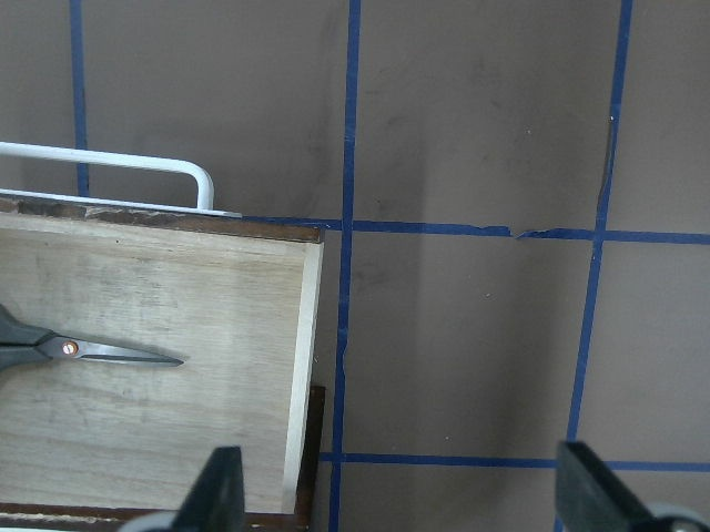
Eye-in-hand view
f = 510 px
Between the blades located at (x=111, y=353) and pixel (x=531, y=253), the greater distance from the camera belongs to pixel (x=531, y=253).
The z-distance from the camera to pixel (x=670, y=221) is 19.0 in.
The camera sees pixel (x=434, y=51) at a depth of 17.8 in.
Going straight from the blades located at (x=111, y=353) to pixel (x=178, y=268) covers 3.1 in.
